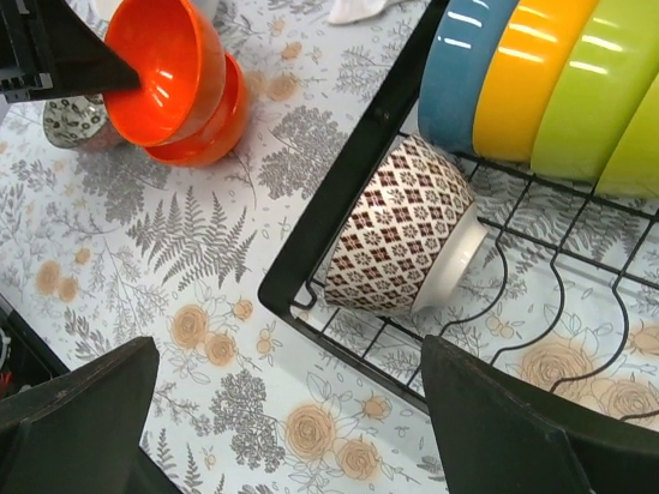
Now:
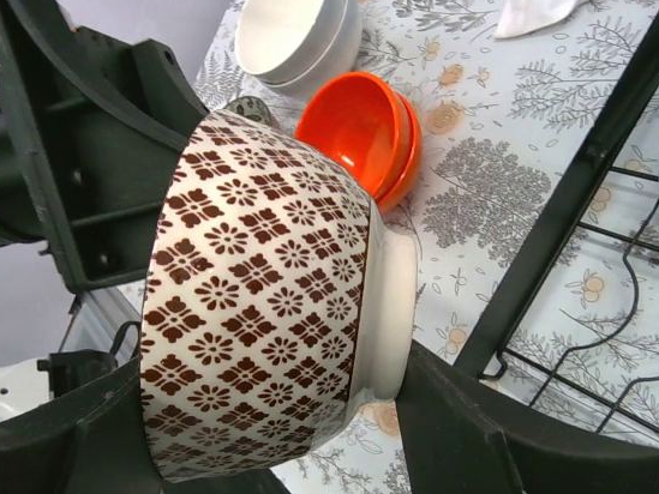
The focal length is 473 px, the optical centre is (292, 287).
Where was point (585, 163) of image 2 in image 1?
[374, 122]
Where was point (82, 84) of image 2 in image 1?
out of view
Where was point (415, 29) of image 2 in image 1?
[266, 7]
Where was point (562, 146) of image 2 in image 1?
hidden
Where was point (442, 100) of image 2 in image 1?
[283, 71]
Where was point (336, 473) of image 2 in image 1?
[168, 404]
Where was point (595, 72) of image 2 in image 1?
hidden
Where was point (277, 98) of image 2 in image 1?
hidden
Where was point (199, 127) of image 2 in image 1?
moved
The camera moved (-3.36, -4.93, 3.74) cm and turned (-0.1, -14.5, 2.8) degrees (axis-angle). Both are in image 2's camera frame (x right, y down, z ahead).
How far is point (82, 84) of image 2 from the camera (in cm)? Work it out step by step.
Same point in image 1: out of view, so can't triangulate
Depth by eye ≈ 15.1 cm
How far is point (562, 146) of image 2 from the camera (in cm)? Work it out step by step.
Same point in image 1: hidden, so can't triangulate
Depth by eye ≈ 32.5 cm
